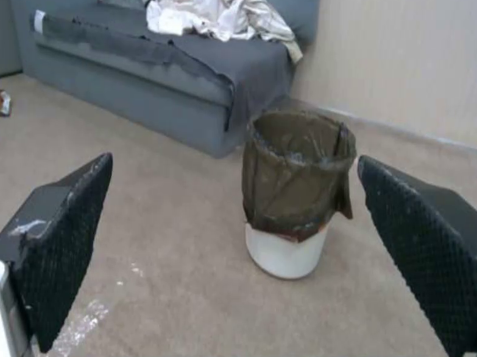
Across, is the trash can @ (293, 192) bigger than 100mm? Yes.
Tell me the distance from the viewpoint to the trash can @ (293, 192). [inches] ~24.4in.
